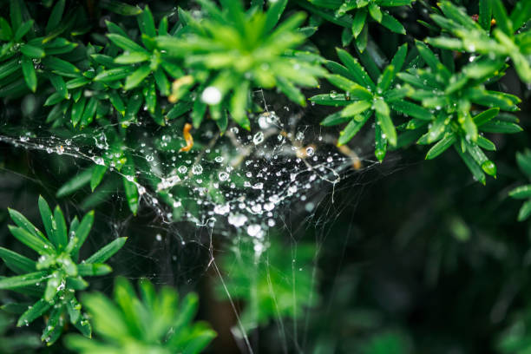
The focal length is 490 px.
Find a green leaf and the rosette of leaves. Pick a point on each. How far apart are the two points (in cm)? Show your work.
Green leaf: pixel (47, 219), depth ≈ 20.0 cm
Rosette of leaves: pixel (457, 108), depth ≈ 18.9 cm
Difference across the image ≈ 16.9 cm
Depth difference = 20.0 − 18.9 = 1.1 cm
Distance = √(difference across the image² + depth difference²) = √(16.9² + 1.1²) = 16.9 cm
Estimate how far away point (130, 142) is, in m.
0.235
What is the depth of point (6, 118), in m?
0.241
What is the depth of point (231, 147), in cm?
24.7
